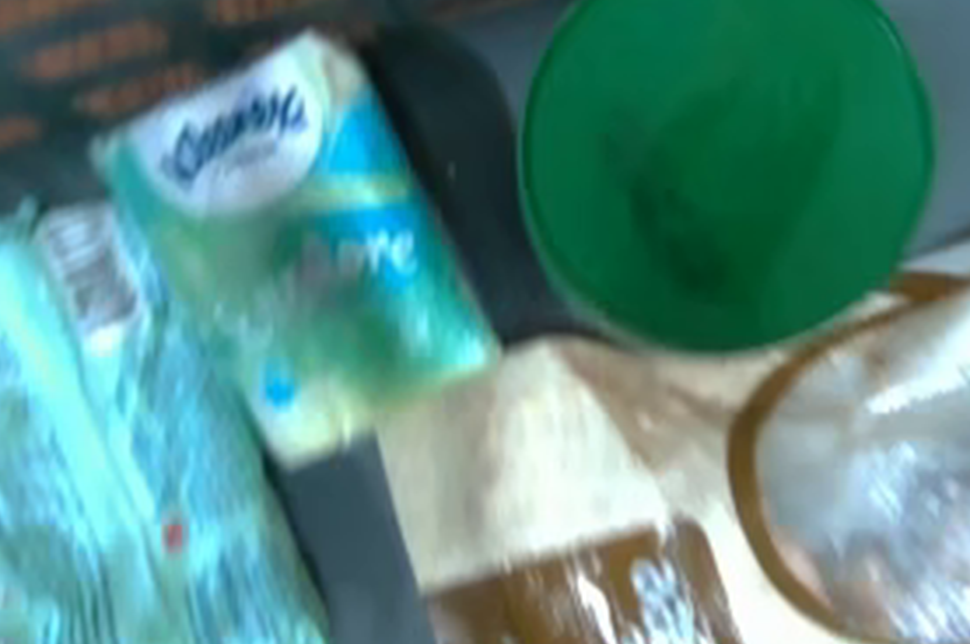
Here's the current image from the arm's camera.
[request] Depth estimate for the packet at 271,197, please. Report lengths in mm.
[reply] 220 mm.
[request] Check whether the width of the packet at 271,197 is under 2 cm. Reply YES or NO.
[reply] NO.
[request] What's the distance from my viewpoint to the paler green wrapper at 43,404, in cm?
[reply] 23.5 cm.
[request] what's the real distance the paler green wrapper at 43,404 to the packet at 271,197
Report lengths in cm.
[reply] 6.7 cm.
